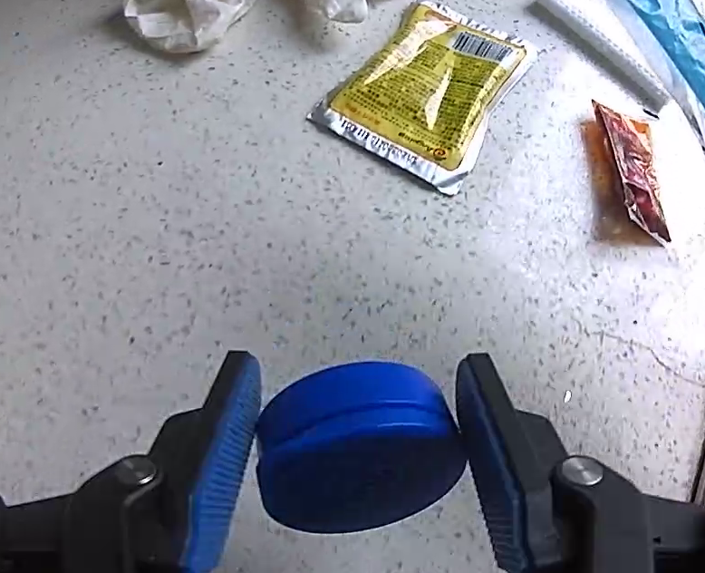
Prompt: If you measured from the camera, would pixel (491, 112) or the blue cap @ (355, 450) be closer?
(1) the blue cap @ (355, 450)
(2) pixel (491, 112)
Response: (1)

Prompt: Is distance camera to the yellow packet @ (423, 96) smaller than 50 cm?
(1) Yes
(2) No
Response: (1)

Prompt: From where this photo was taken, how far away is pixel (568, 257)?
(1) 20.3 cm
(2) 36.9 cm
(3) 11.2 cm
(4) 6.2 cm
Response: (1)

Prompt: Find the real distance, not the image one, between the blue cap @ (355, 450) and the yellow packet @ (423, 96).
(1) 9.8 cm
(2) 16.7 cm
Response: (2)

